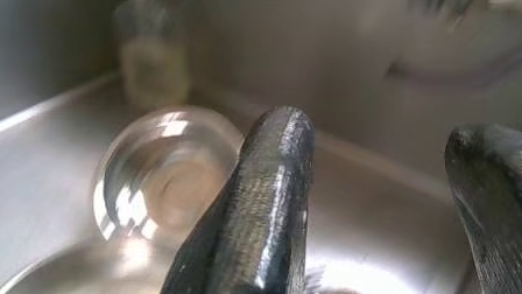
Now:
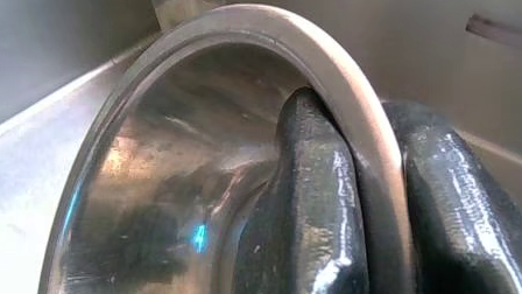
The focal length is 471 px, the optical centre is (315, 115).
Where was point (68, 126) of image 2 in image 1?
[24, 151]
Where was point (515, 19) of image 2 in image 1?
[421, 69]
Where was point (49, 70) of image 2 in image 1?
[12, 98]
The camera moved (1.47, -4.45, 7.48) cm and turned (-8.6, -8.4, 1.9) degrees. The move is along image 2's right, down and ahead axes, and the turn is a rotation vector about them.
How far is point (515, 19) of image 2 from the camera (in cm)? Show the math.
Same point in image 1: (421, 69)
Lens distortion: small
Without the rotation = (421, 69) rotated by (8.6, 8.4, -1.9) degrees = (498, -13)
Disparity in y = -13 − 19 = -32 px
Pixels from centre = -13 − 115 = -128 px
Depth = (focal length × move down − pixels from centre × move ahead) ÷ disparity = (471 × (-4.45) − (-128) × 7.48) ÷ (-32) = (-2095.95 − (-957.44)) ÷ (-32) = -1138.51 ÷ (-32) = 35.6 cm
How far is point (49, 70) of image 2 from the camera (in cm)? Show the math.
Same point in image 1: (12, 98)
Lens distortion: small
Without the rotation = (12, 98) rotated by (8.6, 8.4, -1.9) degrees = (97, 39)
Disparity in x = 97 − 49 = 48 px
Pixels from centre = 97 − 315 = -218 px
Depth = (focal length × move right − pixels from centre × move ahead) ÷ disparity = (471 × 1.47 − (-218) × 7.48) ÷ 48 = (692.37 − (-1630.64)) ÷ 48 = 2323.01 ÷ 48 = 48.4 cm
